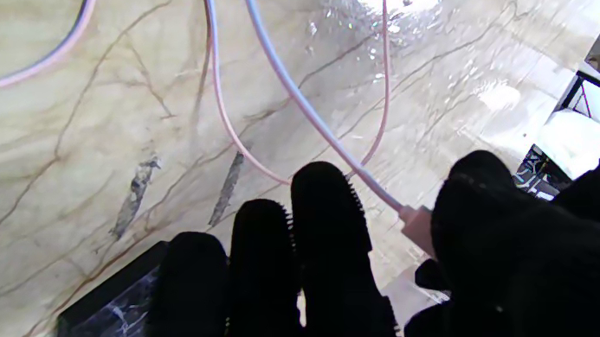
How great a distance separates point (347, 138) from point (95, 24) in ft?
0.616

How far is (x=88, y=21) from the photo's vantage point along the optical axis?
157 millimetres

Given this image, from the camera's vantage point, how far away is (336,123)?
298mm

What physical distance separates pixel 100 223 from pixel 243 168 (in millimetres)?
75

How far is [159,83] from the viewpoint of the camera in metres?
0.188

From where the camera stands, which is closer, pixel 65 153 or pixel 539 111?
pixel 65 153

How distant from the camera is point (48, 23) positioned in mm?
150

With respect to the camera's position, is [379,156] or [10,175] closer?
[10,175]

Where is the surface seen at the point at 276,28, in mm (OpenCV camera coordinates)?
(-9, -61, 216)

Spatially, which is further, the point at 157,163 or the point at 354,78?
the point at 354,78

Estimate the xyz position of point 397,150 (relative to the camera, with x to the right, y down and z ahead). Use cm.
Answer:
(8.4, -1.5, 39.6)

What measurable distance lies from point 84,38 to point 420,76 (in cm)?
24.4

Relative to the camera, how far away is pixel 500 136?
25.26 inches

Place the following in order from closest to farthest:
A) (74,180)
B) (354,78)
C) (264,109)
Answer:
(74,180), (264,109), (354,78)

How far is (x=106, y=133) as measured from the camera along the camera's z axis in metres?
0.184

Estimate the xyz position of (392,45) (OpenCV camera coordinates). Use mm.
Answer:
(59, -76, 293)

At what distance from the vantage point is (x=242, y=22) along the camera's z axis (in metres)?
0.200

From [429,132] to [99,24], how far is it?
12.72 inches

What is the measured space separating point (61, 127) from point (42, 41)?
0.030 meters

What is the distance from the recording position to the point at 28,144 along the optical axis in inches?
6.53

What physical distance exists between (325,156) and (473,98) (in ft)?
0.738

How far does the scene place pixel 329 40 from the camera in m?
0.246

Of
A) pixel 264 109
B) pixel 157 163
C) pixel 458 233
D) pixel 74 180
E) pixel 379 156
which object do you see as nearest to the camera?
pixel 458 233
